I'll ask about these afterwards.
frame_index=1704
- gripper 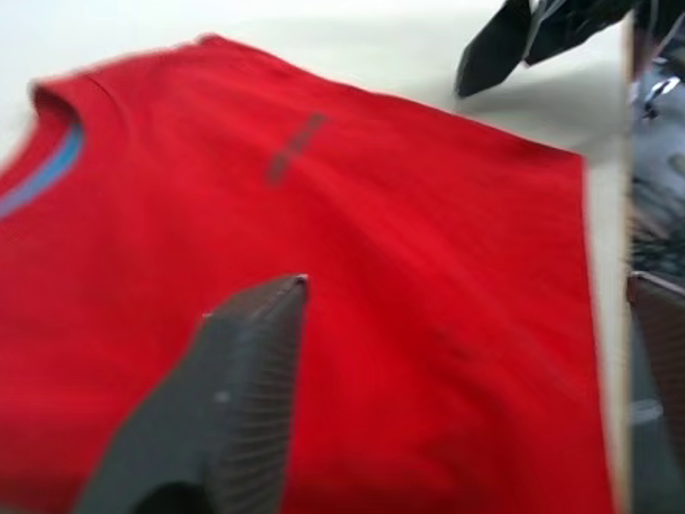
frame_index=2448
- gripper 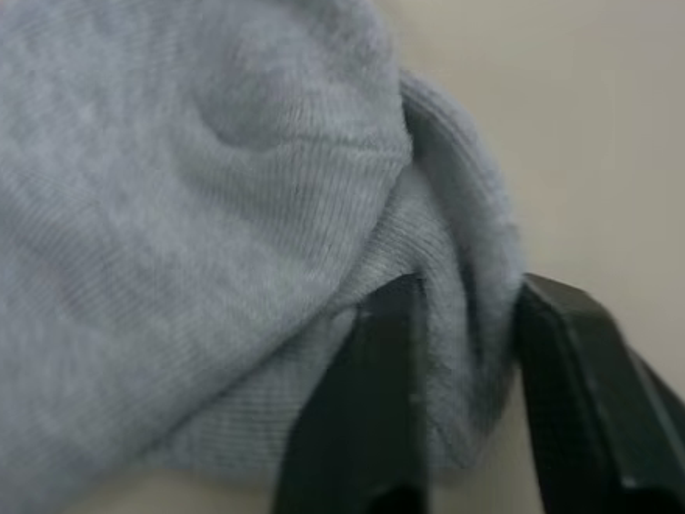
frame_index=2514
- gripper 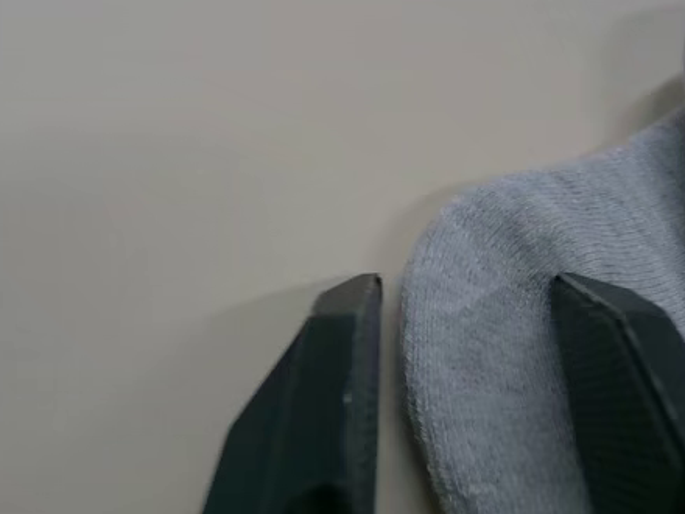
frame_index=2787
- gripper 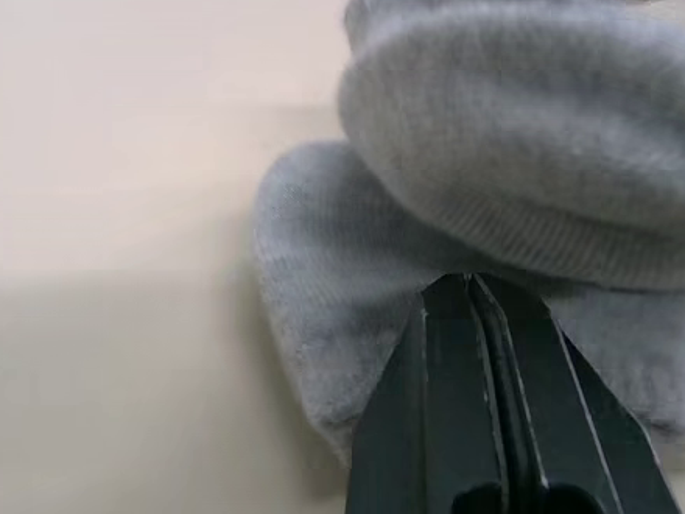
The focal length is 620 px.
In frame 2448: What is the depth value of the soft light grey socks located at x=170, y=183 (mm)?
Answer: The estimated depth of the soft light grey socks located at x=170, y=183 from the camera is 99 millimeters.
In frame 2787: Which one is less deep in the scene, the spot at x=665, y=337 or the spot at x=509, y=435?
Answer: From the camera's viewpoint, the closer of the spot at x=665, y=337 and the spot at x=509, y=435 is the spot at x=509, y=435.
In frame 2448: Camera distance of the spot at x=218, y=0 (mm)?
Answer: The photo places the spot at x=218, y=0 at a depth of 100 millimeters.
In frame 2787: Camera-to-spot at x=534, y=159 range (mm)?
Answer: The photo places the spot at x=534, y=159 at a depth of 78 millimeters.
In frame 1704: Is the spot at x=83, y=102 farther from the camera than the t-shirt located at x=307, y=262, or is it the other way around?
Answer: Of the spot at x=83, y=102 and the t-shirt located at x=307, y=262, the one farther from the camera is the spot at x=83, y=102.
